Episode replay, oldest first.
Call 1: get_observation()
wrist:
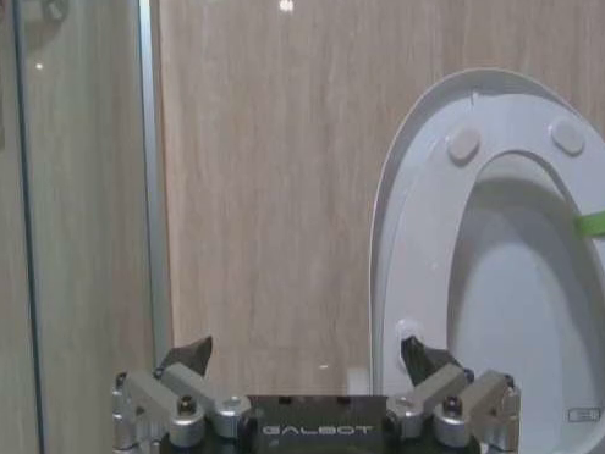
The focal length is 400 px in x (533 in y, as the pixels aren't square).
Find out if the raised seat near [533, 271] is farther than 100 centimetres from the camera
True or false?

False.

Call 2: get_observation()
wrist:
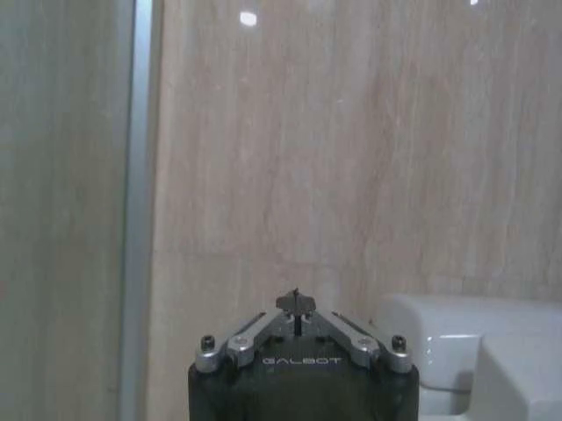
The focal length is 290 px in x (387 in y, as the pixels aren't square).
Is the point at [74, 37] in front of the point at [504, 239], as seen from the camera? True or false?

True.

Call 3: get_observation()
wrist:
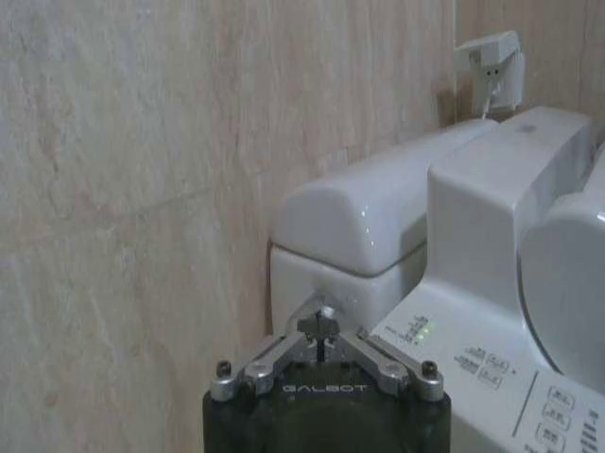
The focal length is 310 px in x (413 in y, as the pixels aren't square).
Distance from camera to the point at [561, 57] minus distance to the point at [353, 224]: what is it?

by 39 centimetres

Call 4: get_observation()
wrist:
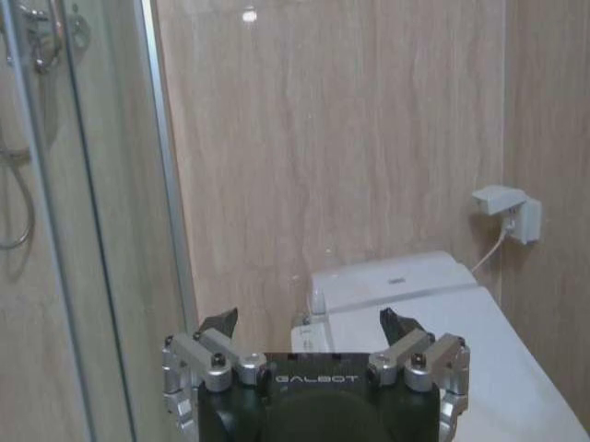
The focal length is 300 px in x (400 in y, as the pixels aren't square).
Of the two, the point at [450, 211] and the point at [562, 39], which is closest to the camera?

The closer one is the point at [562, 39].

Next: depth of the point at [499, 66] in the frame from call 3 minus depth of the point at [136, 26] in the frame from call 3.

41 centimetres, approximately.

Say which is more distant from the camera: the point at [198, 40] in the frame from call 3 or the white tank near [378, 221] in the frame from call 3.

It would be the point at [198, 40] in the frame from call 3.

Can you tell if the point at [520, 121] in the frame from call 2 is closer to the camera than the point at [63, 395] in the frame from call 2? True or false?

False.

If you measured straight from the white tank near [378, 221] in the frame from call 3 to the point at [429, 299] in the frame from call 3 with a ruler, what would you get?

It's about 7 centimetres.

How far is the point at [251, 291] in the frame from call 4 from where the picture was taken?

Estimated at 99 centimetres.

